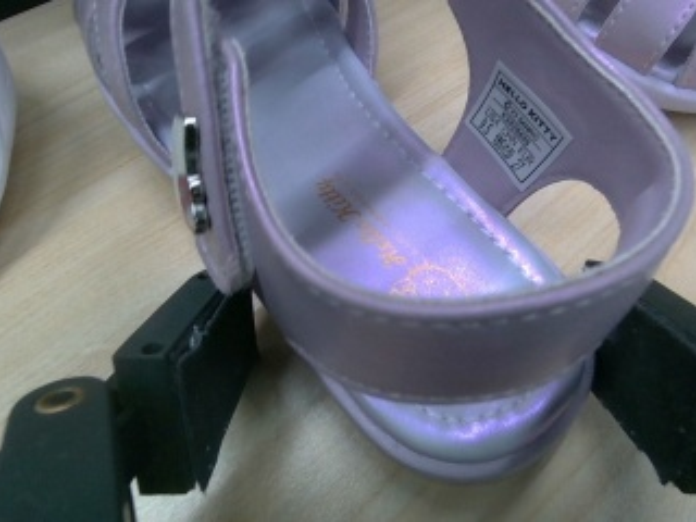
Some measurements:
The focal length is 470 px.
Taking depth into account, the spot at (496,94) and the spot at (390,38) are 87 mm apart.
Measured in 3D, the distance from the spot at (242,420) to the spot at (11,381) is 52 mm.
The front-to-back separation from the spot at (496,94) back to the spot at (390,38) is 74 mm.
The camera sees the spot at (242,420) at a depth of 98 mm.
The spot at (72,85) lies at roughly 145 mm from the camera.
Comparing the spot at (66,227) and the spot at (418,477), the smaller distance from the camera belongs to the spot at (418,477).
